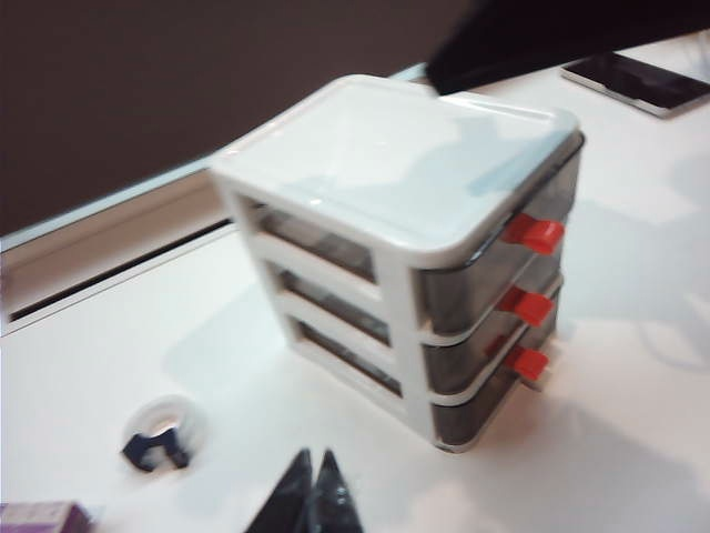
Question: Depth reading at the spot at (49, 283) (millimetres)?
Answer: 492

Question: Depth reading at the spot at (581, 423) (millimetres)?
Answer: 299

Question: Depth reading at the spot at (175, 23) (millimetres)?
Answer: 501

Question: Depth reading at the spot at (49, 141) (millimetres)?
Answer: 504

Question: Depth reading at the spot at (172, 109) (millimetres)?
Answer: 549

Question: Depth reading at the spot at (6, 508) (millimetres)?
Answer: 288

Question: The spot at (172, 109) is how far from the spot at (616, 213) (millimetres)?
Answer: 456

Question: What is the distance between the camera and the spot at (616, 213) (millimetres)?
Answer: 430

